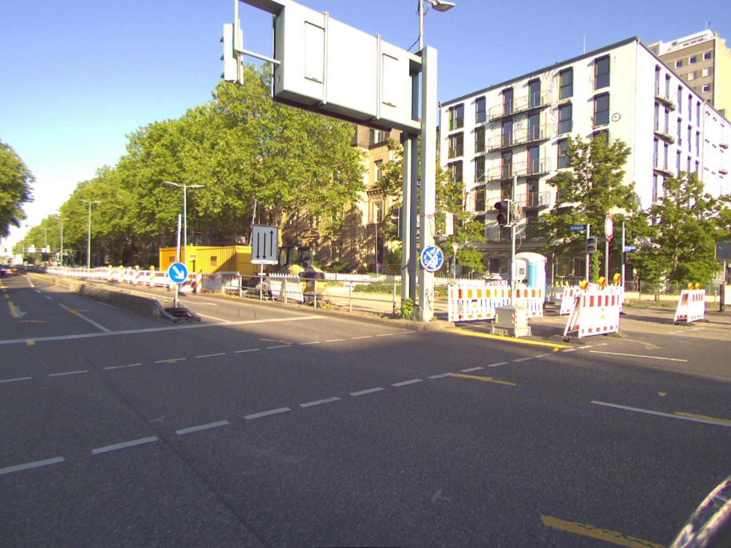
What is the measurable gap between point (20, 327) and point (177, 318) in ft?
12.1

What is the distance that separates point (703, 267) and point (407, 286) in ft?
97.8

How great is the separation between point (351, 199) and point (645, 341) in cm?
3173

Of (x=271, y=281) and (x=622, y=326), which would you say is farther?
(x=271, y=281)

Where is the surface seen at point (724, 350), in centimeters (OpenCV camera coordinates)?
(685, 141, 878)

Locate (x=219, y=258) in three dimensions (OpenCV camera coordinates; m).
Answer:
(-8.27, -0.85, 25.59)

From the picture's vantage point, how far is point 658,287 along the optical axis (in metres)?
31.5

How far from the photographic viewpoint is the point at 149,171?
53728 millimetres

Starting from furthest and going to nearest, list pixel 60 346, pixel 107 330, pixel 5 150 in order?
1. pixel 5 150
2. pixel 107 330
3. pixel 60 346

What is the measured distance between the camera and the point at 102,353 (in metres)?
7.93

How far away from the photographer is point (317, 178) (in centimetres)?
4551

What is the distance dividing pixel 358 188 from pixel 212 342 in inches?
1363

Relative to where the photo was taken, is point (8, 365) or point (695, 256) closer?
point (8, 365)

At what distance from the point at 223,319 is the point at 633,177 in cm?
3243

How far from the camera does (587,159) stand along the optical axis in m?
30.8

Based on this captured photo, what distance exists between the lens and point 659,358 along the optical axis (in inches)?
307

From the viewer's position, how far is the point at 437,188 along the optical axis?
112 feet

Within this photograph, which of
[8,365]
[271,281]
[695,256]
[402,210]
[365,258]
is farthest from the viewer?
[365,258]

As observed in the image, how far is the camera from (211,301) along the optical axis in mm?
18862

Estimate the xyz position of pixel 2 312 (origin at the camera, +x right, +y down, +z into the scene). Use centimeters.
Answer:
(-1190, 122, 1472)

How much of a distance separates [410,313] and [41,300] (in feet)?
55.8

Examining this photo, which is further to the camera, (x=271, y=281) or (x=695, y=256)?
(x=695, y=256)

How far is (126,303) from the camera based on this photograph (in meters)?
16.1
